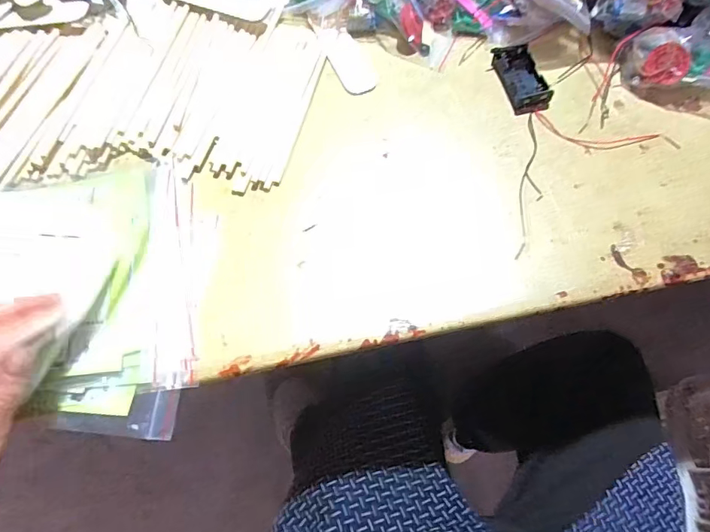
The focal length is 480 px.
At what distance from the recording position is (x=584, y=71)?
0.41 m

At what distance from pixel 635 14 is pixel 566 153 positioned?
0.14 meters

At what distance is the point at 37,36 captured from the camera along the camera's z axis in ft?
1.33

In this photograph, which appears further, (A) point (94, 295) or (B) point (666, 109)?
(B) point (666, 109)

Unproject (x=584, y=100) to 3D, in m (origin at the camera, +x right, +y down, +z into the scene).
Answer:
(0.199, -0.144, 0.405)

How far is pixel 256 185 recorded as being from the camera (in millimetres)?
371

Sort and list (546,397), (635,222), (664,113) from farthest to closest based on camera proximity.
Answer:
(546,397)
(664,113)
(635,222)

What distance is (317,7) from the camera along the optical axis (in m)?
0.43

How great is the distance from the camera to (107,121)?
382mm

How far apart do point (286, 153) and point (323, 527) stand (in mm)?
324

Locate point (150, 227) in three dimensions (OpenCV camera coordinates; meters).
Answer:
(-0.145, -0.027, 0.346)

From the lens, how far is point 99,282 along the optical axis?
1.073 ft

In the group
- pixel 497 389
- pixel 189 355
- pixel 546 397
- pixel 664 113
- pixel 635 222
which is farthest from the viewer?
pixel 497 389

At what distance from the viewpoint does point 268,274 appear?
0.34 metres

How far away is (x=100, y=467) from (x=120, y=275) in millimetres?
843

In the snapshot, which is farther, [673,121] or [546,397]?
[546,397]

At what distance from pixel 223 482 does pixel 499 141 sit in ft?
2.90

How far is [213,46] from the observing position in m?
0.41

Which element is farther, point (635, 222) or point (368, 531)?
point (368, 531)

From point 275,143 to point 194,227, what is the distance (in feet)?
0.31

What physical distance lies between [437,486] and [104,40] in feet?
1.64

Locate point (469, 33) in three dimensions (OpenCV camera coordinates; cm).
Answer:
(10.5, -21.3, 43.2)

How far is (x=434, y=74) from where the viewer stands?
0.41 m
